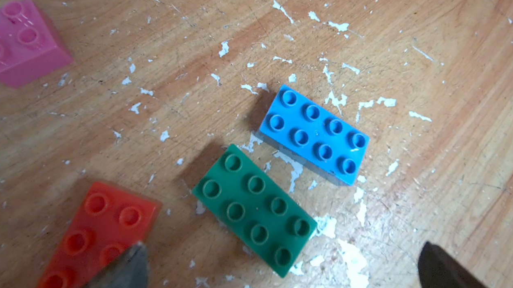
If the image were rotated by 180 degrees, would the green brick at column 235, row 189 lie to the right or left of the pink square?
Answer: left
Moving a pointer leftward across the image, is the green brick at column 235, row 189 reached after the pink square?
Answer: no
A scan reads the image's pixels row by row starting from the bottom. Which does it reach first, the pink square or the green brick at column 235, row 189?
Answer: the green brick
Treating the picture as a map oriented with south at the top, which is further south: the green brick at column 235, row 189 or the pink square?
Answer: the pink square
